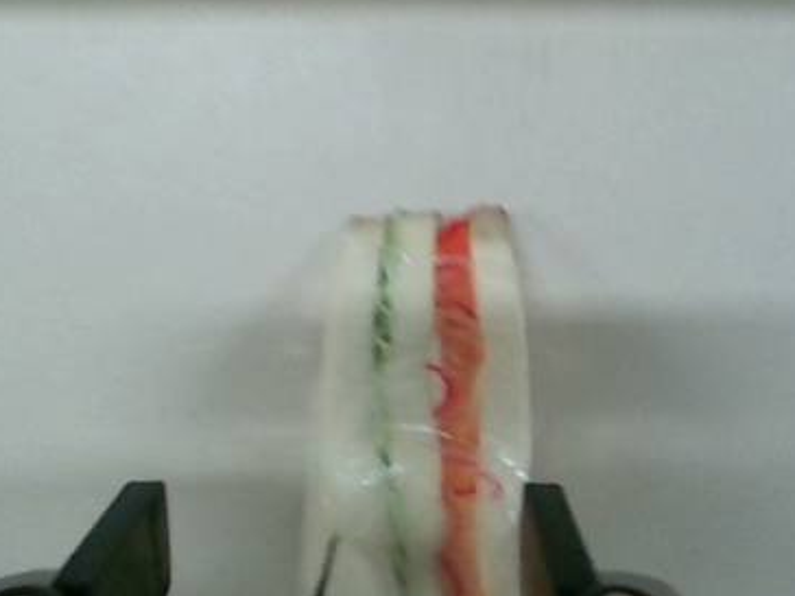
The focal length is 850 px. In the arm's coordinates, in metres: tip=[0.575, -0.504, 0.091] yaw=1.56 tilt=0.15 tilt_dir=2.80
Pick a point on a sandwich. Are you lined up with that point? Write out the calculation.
Sandwich: pixel (418, 472)
Going straight down, the gripper lands at: (353, 448)
Error right in the image ≈ 0.016 m
Error up in the image ≈ -0.005 m
Image right, in the arm's axes = (cos(yaw), sin(yaw)) = (cos(1.56), sin(1.56)) = (0.011, 1.000)
Image up, in the arm's axes = (-sin(yaw), cos(yaw)) = (-1.000, 0.011)
Move = error right × image right + error up × image up = 0.016 × (0.011, 1.000) + (-0.005) × (-1.000, 0.011) = (0.005, 0.016) m
Goal = tip + move = (0.575, -0.504) + (0.005, 0.016) = (0.580, -0.488) m
Distance to move = √(0.005² + 0.016²) = 0.017 m
Lined up (within 0.02 m)? 0.017 < 0.02, so yes
